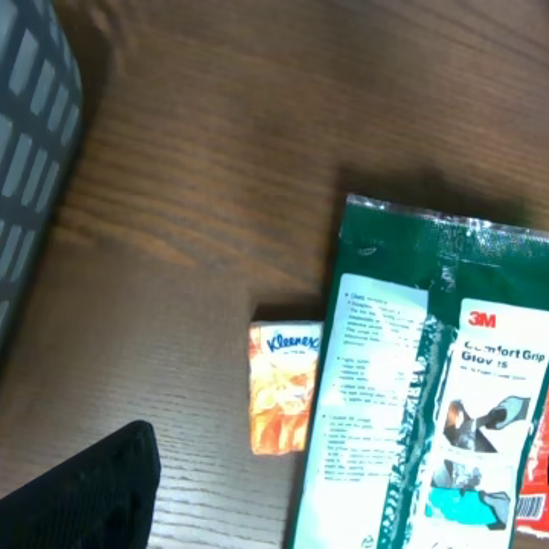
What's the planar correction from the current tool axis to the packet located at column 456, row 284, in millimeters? The gripper should go 61 mm right and 57 mm down.
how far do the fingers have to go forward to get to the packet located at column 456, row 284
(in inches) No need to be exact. Roughly 7 in.
